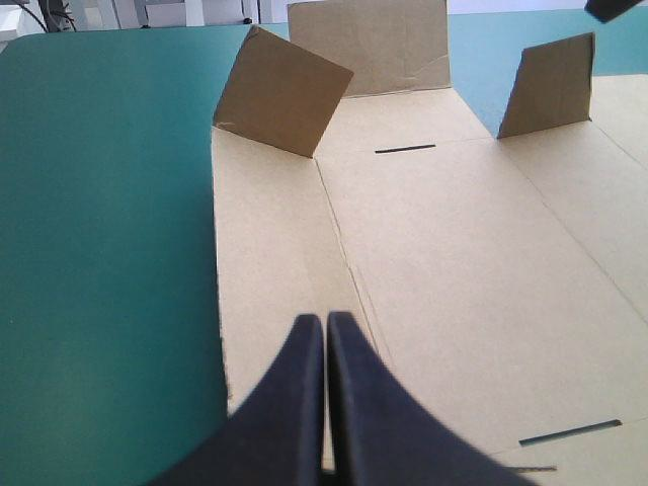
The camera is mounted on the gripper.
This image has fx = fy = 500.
- the box seen at x=456, y=262 forward distance from tips along the gripper's pointing direction: 9.3 inches.
- the box seen at x=456, y=262 left or right of hand: Right.
